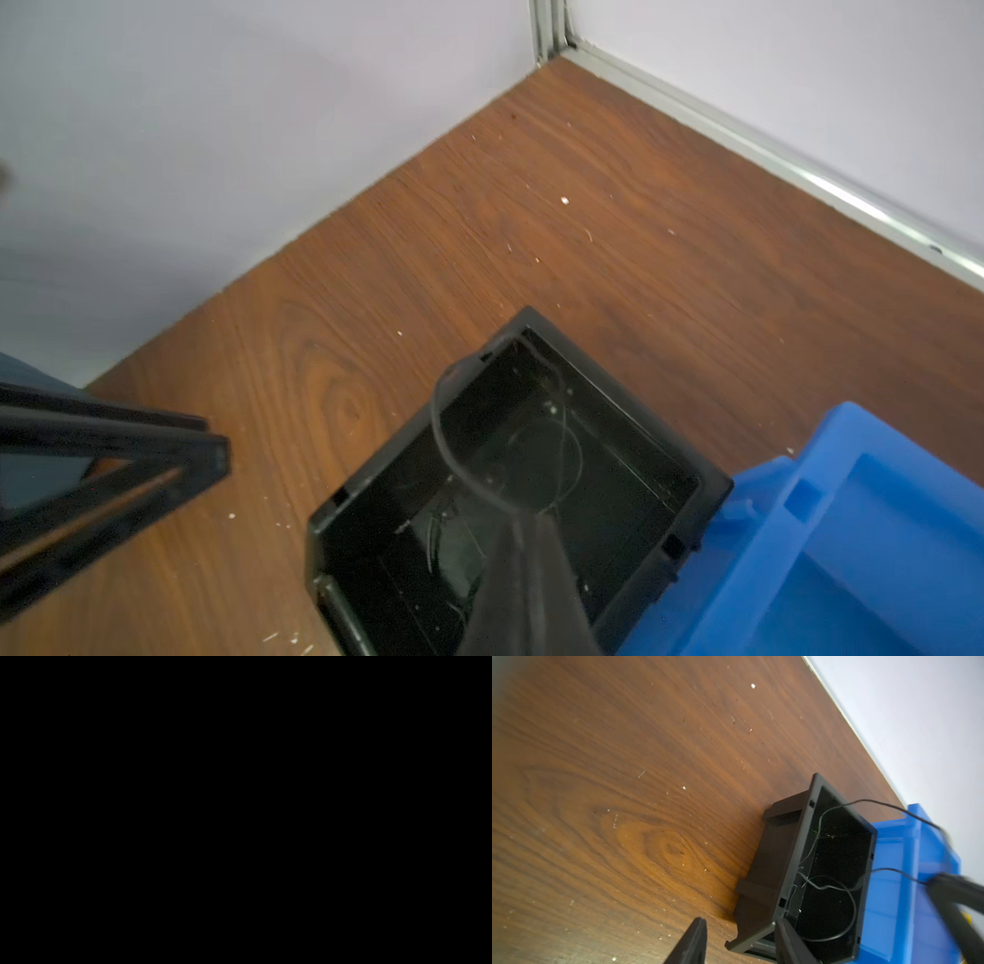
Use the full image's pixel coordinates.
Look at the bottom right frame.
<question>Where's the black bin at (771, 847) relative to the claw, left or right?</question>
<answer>right</answer>
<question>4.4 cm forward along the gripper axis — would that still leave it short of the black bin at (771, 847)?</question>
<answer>yes</answer>
